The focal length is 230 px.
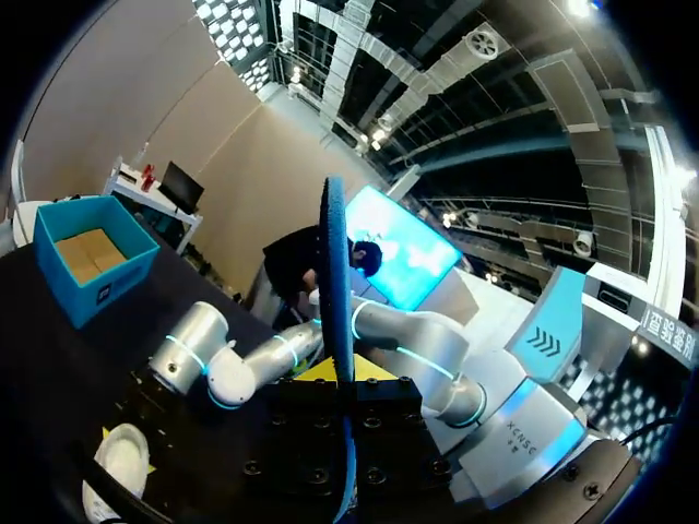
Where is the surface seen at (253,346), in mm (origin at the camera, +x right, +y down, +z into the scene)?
(-364, 309, 810)

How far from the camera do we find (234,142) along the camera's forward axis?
2091 mm

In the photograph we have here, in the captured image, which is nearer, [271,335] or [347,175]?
[271,335]

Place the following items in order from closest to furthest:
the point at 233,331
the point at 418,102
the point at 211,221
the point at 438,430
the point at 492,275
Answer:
1. the point at 438,430
2. the point at 233,331
3. the point at 211,221
4. the point at 418,102
5. the point at 492,275

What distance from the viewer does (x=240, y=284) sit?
2.351 m

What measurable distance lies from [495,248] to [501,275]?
36.02 inches

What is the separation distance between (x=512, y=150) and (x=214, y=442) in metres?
5.335

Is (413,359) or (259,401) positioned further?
(259,401)

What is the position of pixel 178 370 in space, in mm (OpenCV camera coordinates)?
(-291, 178, 289)

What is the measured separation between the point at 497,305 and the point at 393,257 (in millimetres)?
1834

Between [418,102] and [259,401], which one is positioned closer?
[259,401]

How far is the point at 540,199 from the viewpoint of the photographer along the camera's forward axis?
3556mm

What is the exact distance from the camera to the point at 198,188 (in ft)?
4.056

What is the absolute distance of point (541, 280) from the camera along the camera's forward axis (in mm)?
4710

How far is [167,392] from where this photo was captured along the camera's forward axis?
14.10 inches

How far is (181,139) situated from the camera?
66.27 inches

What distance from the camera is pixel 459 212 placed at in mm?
6244

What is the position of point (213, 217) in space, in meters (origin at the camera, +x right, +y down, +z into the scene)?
(-1.487, -0.549, 2.219)

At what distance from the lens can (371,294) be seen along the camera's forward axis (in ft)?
6.942

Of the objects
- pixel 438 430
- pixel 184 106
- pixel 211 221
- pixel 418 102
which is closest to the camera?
pixel 438 430

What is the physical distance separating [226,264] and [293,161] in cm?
133.2

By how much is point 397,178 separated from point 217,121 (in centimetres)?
571.3

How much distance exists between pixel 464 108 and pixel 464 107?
0.095 ft
